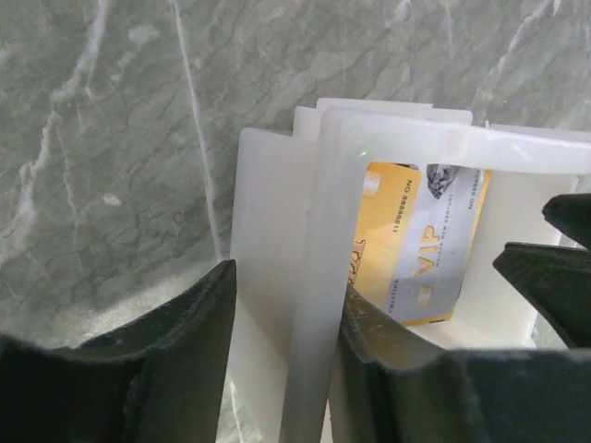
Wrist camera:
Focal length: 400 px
Q: Between the spot at pixel (506, 227) and the spot at pixel (524, 139), how far is it? Measure in centimeters. Number only.
A: 11.7
Q: From this vantage point, how far off is the spot at pixel (506, 227)? Measure in centimeters. Number only.
A: 20.8
Q: Of the spot at pixel (143, 115) and the spot at pixel (197, 307), which is a longer way from the camera?
A: spot at pixel (143, 115)
Q: Quick sanity check: the spot at pixel (428, 137) more than 4 cm out from the camera?
A: Yes
Q: Can you tell how far the spot at pixel (0, 48) is from the camera? Measure in centimeters. Number only.
A: 11.0
Q: Distance of the spot at pixel (324, 396) from the lens? Measure in centimeters. Number only.
A: 10.1
Q: Quick one: depth of the spot at pixel (524, 139)? Measure in centimeters. Number only.
A: 10.5
